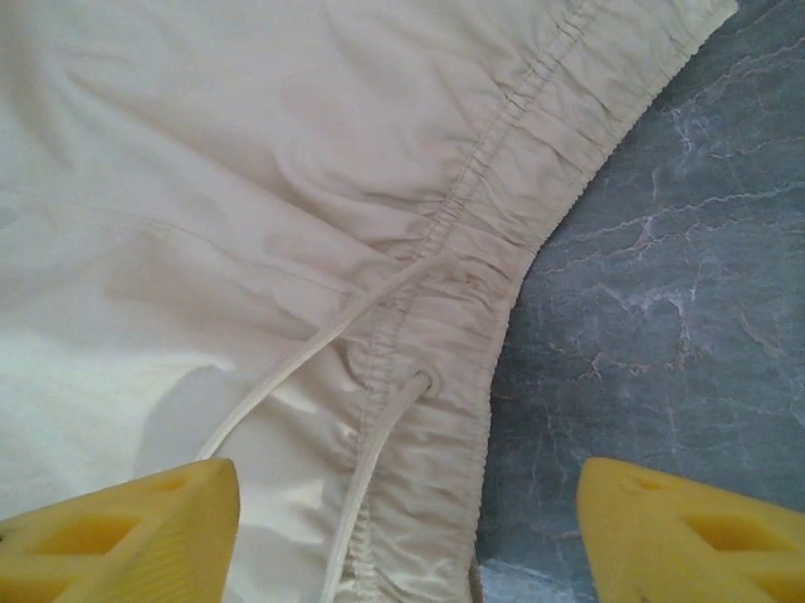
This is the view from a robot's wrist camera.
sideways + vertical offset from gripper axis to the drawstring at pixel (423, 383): Right by 0.5 centimeters, then down by 3.8 centimeters.
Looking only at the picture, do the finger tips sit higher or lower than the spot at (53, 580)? Higher.
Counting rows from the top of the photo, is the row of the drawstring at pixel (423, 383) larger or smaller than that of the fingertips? Smaller.
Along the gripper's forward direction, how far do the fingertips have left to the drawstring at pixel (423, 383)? 8.4 centimeters.
